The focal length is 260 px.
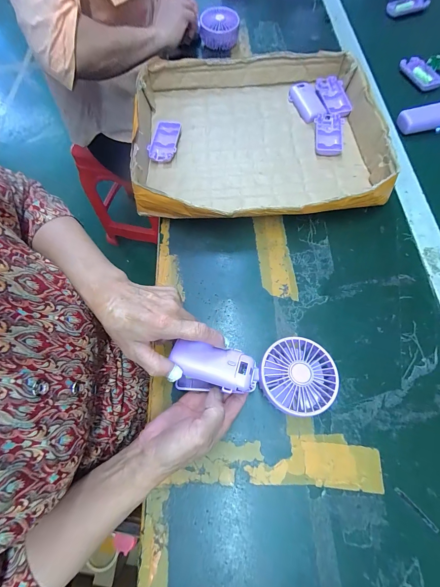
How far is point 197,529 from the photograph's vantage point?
271mm

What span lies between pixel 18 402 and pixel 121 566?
101.8 cm

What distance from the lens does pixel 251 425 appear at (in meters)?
0.310

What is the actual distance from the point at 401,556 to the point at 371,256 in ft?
1.173

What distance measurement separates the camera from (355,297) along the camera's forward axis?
0.376 metres

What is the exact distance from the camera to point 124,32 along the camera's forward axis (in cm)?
51.8

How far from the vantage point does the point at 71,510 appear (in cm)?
24.3

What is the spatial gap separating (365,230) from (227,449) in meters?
0.379

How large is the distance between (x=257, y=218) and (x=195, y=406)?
0.983 ft

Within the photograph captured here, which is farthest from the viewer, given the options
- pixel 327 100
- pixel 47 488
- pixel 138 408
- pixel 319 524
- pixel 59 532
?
pixel 327 100

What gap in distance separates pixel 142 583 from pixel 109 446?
136 millimetres

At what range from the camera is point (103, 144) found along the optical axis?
789mm

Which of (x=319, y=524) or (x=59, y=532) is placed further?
(x=319, y=524)

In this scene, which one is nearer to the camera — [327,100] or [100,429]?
[100,429]

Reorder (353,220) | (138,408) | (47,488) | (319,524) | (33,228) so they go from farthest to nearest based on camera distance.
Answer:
(353,220) > (138,408) > (33,228) > (319,524) > (47,488)

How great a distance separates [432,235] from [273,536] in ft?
1.510

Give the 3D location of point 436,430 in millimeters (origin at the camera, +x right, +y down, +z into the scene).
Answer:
(256, 163, 303)

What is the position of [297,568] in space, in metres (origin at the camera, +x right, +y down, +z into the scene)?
(0.079, 0.283, 0.256)

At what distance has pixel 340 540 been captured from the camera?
0.263 metres

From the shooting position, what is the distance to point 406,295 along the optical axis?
0.373 metres

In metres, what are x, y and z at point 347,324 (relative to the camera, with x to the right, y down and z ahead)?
(0.176, 0.045, 0.358)

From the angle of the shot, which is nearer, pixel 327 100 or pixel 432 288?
pixel 432 288

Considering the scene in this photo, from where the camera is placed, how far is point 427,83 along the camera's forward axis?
0.580 metres
